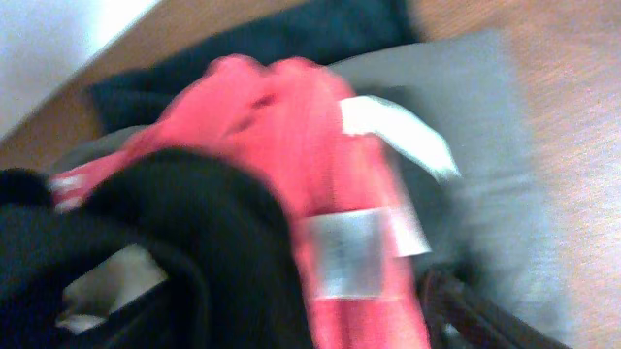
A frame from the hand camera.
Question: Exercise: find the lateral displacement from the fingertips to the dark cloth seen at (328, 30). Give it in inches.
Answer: Just about 0.5 inches to the right.

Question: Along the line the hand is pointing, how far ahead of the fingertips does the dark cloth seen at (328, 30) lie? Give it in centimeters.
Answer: Estimated 15.5 centimeters.

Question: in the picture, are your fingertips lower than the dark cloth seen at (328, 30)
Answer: Yes.

